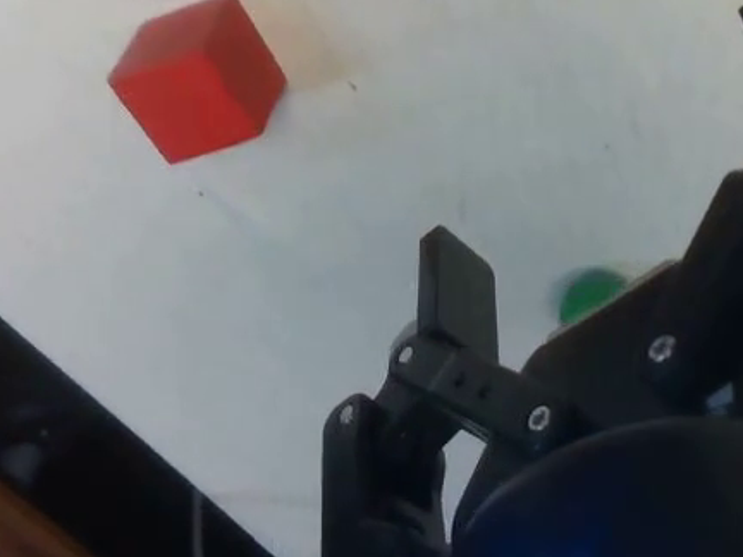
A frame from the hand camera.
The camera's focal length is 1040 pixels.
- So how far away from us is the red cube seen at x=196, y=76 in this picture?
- ~17.3 in
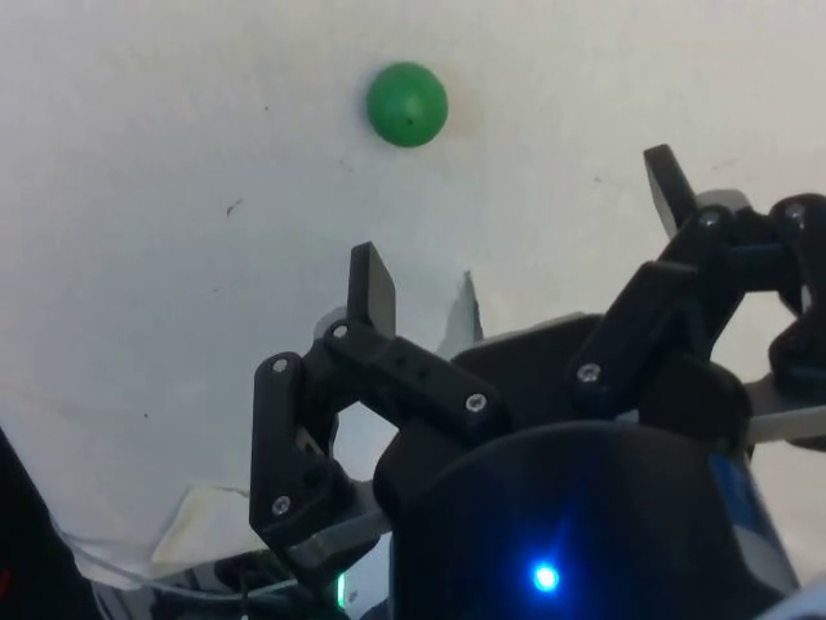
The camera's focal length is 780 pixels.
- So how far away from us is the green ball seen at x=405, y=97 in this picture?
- ~16.0 in
